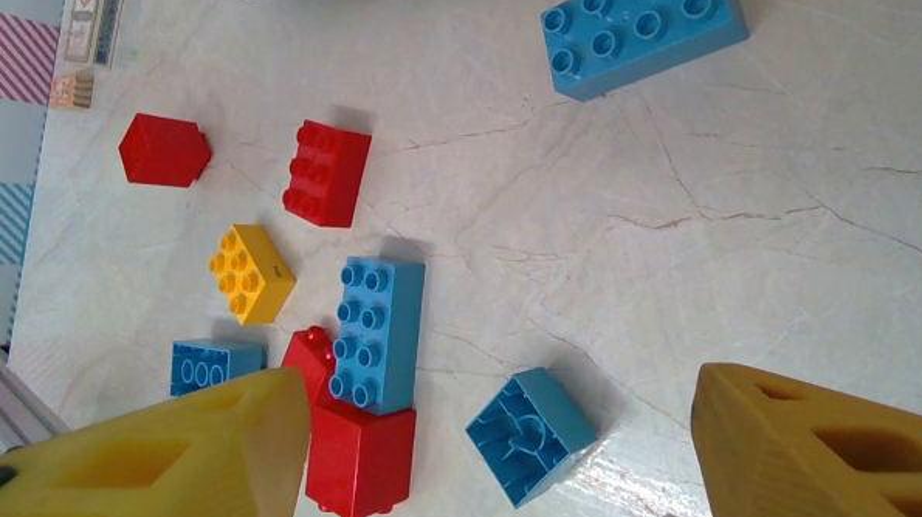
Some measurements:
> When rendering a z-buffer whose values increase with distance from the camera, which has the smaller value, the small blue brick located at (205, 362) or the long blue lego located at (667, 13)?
the long blue lego
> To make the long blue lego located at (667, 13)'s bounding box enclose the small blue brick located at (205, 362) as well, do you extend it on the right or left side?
left
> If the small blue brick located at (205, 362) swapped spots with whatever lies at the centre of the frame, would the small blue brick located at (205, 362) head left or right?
right
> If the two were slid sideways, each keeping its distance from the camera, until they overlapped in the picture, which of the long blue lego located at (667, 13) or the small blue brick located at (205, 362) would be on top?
the long blue lego
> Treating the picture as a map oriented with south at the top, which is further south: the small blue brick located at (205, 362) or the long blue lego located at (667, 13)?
the long blue lego
